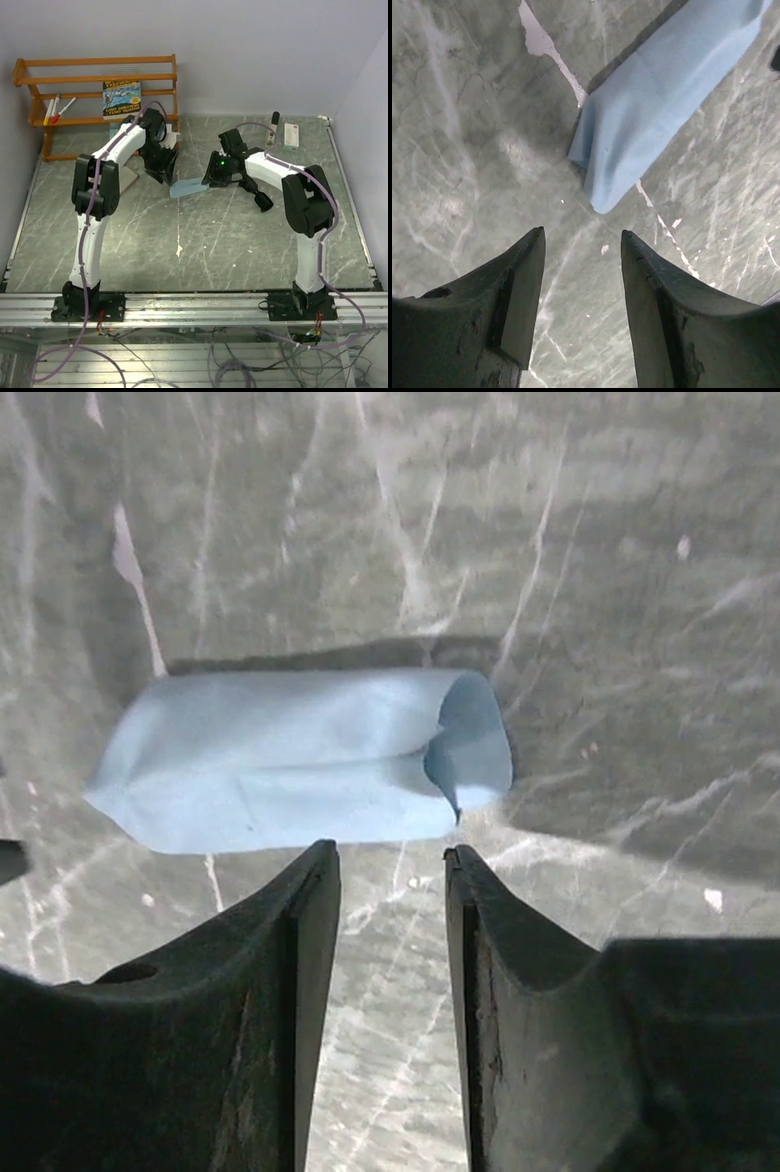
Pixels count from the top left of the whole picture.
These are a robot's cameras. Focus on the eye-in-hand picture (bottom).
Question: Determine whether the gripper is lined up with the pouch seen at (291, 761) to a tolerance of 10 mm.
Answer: No.

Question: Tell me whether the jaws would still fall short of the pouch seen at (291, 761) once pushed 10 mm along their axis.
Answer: Yes.

